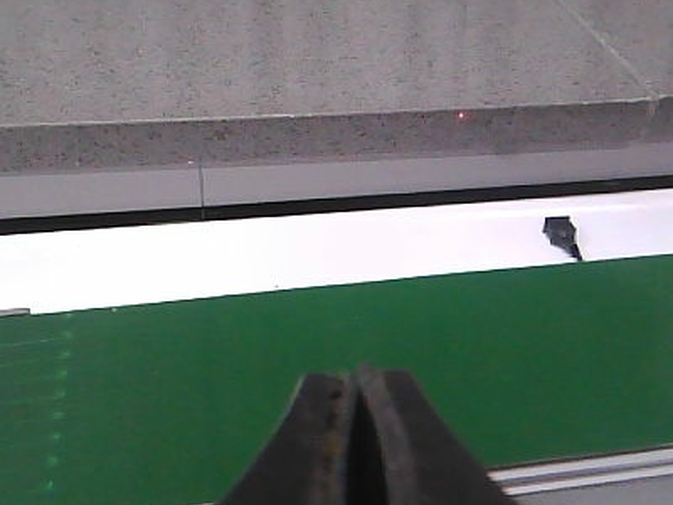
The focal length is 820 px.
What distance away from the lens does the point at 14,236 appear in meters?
0.660

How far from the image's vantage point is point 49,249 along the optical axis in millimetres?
647

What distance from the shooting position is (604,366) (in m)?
0.456

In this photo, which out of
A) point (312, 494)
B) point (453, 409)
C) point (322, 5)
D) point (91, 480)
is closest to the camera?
point (312, 494)

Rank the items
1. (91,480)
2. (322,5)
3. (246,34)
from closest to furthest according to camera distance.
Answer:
(91,480) → (246,34) → (322,5)

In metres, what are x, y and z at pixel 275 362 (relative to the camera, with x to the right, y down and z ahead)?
(-0.034, 0.061, 0.457)

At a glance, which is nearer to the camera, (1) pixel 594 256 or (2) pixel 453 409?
(2) pixel 453 409

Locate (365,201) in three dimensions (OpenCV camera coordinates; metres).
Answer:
(0.025, -0.044, 0.704)

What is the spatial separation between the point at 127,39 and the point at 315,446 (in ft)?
2.311

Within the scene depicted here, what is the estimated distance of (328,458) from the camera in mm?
94

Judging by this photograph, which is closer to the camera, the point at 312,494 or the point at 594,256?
the point at 312,494

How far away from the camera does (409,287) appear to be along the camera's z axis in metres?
0.509

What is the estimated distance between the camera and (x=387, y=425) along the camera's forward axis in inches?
4.01

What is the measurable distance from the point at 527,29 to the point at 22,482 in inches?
23.68

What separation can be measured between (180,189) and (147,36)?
6.63 inches

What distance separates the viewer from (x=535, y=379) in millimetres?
448

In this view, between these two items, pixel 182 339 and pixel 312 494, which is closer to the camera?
pixel 312 494

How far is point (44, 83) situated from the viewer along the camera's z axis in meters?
0.666

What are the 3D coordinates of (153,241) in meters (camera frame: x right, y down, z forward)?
(-0.145, -0.009, 0.658)

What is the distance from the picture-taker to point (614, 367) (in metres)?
0.455

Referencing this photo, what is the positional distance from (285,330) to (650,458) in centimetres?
20.5

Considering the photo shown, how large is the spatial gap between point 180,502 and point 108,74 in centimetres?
41.1

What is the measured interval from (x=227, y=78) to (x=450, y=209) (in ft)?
0.710
